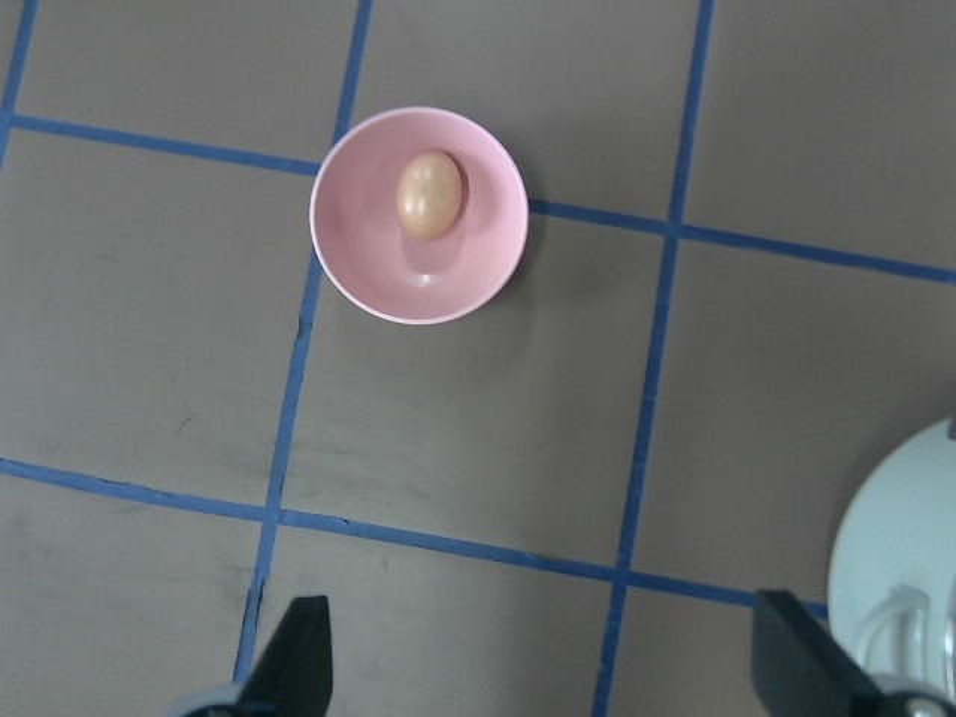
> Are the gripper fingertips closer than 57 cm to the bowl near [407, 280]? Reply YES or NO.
YES
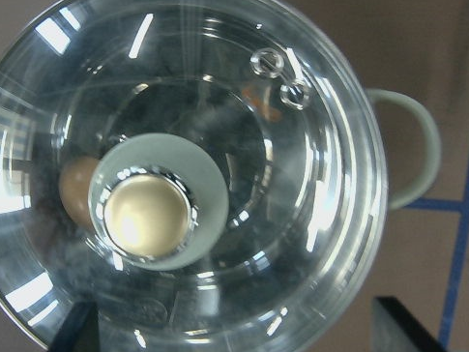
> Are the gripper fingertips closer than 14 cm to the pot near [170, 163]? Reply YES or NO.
YES
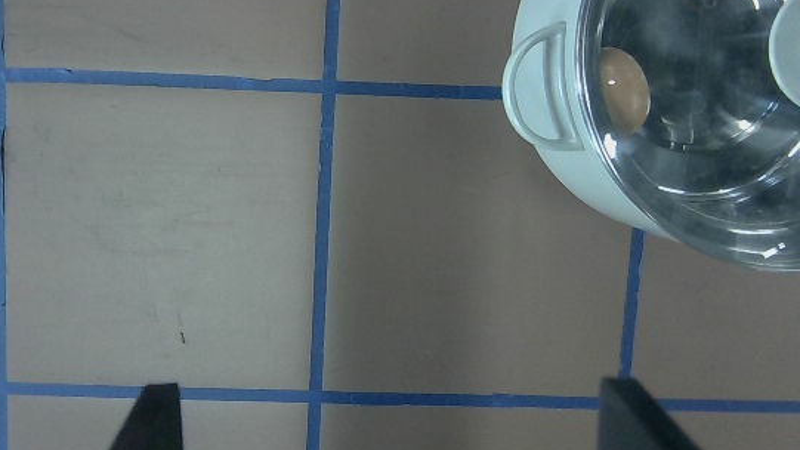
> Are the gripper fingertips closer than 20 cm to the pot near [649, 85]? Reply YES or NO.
NO
